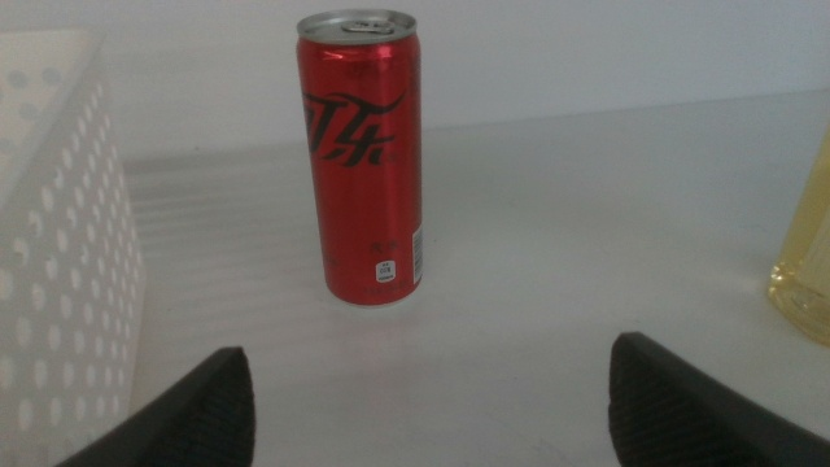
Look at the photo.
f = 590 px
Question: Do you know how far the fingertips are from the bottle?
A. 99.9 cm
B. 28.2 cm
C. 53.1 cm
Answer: B

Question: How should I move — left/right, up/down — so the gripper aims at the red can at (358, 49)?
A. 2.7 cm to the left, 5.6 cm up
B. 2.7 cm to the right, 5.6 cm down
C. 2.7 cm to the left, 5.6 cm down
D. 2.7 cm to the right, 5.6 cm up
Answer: A

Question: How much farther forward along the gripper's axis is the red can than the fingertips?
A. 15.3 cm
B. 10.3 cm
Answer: A

